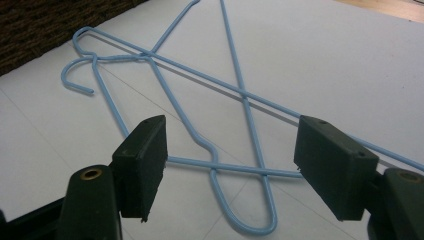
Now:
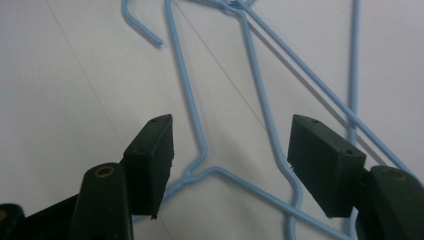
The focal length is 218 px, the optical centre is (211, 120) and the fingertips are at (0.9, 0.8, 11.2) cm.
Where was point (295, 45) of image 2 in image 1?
[192, 65]
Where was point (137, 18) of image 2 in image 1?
[74, 82]
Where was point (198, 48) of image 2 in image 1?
[122, 87]
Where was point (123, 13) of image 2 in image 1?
[63, 83]
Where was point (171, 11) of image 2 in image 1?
[98, 71]
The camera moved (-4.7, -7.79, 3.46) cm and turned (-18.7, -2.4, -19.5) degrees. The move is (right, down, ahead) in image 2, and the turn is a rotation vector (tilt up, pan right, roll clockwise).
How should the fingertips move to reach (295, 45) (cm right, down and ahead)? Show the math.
In image 1: (192, 65)
Lens distortion: small
Without the rotation = (192, 65) rotated by (18.7, 2.4, 19.5) degrees = (235, -22)
Parallax in y = -22 − 45 = -67 px
Pixels from centre = -22 − 120 = -142 px
Depth = (focal length × move down − pixels from centre × move ahead) ÷ parallax = (218 × (-7.79) − (-142) × 3.46) ÷ (-67) = (-1698.22 − (-491.32)) ÷ (-67) = -1206.9 ÷ (-67) = 18.0 cm
Right of the camera = (x − centre x) × depth ÷ focal length = (295 − 211) × 18.0 ÷ 218 = 6.9 cm
Down from the camera = (y − centre y) × depth ÷ focal length = (45 − 120) × 18.0 ÷ 218 = -6.2 cm
Offset = (right, down, depth) − fingertips = (6.9, -6.2, 18.0) − (0.9, 0.8, 11.2) = (6.0, -7.0, 6.8) cm
Between the fingers? no
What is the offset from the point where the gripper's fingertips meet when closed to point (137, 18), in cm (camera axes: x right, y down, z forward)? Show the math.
In image 1: (74, 82)
Lens distortion: small
Without the rotation = (74, 82) rotated by (18.7, 2.4, 19.5) degrees = (102, -46)
Parallax in y = -46 − 18 = -64 px
Pixels from centre = -46 − 120 = -166 px
Depth = (focal length × move down − pixels from centre × move ahead) ÷ parallax = (218 × (-7.79) − (-166) × 3.46) ÷ (-64) = (-1698.22 − (-574.36)) ÷ (-64) = -1123.86 ÷ (-64) = 17.6 cm
Right of the camera = (x − centre x) × depth ÷ focal length = (137 − 211) × 17.6 ÷ 218 = -6.0 cm
Down from the camera = (y − centre y) × depth ÷ focal length = (18 − 120) × 17.6 ÷ 218 = -8.2 cm
Offset = (right, down, depth) − fingertips = (-6.0, -8.2, 17.6) − (0.9, 0.8, 11.2) = (-6.9, -9.0, 6.4) cm
Between the fingers? no
